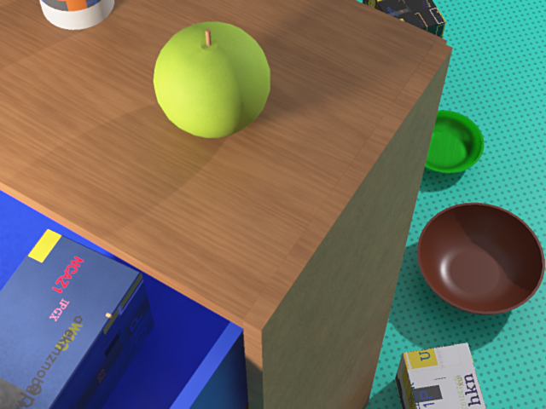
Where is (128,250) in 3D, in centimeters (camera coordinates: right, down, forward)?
(-7.1, 2.3, 46.8)

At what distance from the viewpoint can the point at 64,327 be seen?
0.52 metres

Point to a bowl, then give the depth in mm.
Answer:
(454, 143), 1209 mm

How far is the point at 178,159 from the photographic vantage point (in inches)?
19.56

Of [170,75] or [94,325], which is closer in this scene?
[170,75]

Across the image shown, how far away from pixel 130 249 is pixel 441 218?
69.9 centimetres

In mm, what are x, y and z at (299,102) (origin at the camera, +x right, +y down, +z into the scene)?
(15, -56, 517)

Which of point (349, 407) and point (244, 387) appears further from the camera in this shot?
point (349, 407)

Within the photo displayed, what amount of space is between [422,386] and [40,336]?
1.769ft

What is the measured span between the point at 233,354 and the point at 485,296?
0.66 metres

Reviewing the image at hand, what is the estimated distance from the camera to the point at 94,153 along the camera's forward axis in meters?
0.50

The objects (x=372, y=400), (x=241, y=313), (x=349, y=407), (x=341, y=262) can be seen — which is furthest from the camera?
(x=372, y=400)

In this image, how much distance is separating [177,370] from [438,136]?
2.341 feet

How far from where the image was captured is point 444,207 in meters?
1.16

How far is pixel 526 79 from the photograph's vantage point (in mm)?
1269

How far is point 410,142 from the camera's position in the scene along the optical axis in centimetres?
55.6

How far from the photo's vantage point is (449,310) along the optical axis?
1.09 m

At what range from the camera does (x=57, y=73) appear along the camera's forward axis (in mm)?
528
